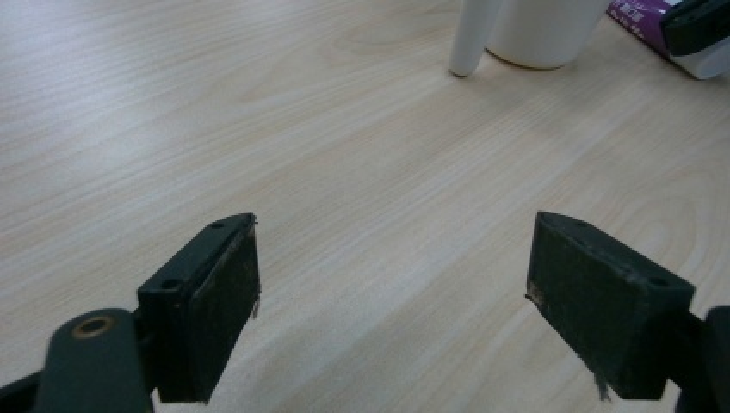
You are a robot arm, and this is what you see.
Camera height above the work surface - 129mm
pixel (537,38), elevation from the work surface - 22mm
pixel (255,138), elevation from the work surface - 0mm
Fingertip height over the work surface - 35mm
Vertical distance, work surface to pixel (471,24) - 33mm
